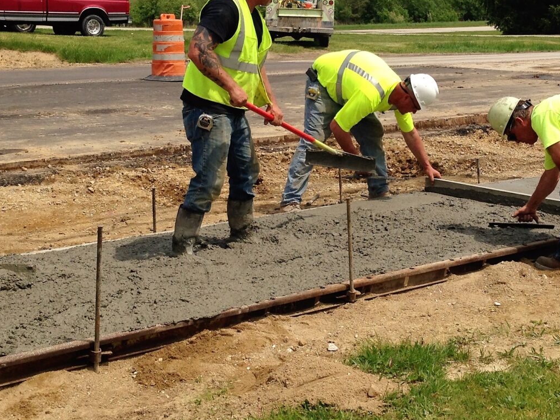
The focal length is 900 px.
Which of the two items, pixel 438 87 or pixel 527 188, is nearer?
pixel 527 188

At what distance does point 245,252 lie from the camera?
19.7 ft

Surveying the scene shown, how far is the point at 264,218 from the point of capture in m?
6.90

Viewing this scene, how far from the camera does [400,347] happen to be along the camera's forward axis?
4591 millimetres

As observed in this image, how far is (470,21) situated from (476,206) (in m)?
54.2

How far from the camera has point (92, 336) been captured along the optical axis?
4.56 metres

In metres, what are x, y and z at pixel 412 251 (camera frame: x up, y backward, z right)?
(-0.29, -6.17, 0.91)

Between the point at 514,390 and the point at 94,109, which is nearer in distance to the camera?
the point at 514,390

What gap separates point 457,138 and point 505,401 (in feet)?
27.1

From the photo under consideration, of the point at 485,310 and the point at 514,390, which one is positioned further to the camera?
the point at 485,310

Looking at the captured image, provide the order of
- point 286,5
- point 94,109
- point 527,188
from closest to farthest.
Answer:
point 527,188 → point 94,109 → point 286,5

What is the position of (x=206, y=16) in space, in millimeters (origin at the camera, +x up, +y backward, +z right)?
(1216, -5597, -464)

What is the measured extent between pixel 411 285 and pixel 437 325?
0.64 m

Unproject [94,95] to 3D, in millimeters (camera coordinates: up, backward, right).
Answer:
(1803, -14080, -2911)

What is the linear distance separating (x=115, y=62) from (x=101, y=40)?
12.3 ft

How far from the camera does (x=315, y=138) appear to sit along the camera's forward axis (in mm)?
7729

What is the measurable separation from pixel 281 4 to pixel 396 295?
21.5 metres

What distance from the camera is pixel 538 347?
15.4ft

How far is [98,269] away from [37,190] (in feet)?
15.0

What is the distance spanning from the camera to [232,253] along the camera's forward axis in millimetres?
5953

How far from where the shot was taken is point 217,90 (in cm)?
563

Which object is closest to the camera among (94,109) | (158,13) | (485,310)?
(485,310)

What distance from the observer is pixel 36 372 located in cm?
435
